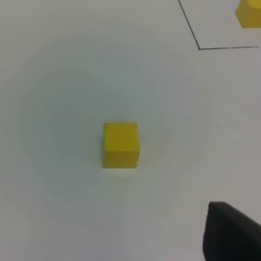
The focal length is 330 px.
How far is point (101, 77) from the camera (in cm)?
47.7
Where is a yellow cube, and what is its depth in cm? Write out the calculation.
Position in the image: (121, 143)
Edges: (121, 122), (121, 171)
Apparent size = 171 − 122 = 49 px
Real size ≈ 5.9 cm
Depth = focal length × real size / apparent size = 330 × 5.9 / 49 = 39.7 cm
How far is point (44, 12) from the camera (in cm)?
56.1
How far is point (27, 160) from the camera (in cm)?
39.8
